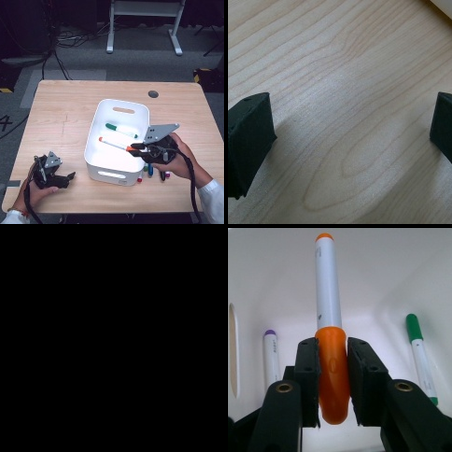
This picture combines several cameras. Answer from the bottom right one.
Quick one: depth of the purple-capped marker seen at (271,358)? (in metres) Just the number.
0.237
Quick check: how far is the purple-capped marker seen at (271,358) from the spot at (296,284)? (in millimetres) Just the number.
92
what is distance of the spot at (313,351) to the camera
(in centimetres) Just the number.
8.6
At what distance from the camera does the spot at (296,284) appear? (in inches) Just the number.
8.9
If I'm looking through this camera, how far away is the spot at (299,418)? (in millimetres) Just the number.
54
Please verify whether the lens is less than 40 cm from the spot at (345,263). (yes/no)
Yes
